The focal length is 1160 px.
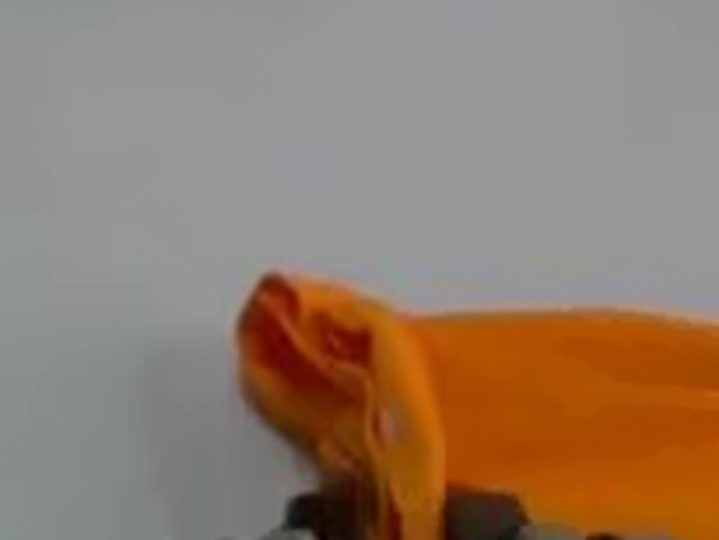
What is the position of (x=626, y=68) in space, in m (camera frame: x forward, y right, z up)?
(0.422, 0.097, 0.073)

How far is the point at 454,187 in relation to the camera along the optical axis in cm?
33.5

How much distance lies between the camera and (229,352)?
26.2 cm

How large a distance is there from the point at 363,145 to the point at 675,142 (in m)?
0.111

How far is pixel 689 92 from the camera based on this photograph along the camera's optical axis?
1.366ft

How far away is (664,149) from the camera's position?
379mm

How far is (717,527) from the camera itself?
0.264m

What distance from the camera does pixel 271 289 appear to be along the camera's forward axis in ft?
0.870

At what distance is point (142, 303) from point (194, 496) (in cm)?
5.8

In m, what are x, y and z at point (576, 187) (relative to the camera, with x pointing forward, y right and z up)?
(0.349, 0.065, 0.025)

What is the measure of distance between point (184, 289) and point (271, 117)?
8.6cm

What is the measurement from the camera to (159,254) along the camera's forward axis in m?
0.285

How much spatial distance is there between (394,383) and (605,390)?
5.7cm

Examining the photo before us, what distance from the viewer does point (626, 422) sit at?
27.9 cm

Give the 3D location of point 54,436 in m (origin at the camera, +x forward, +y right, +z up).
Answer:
(0.233, -0.062, -0.034)

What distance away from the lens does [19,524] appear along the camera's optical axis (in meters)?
0.215
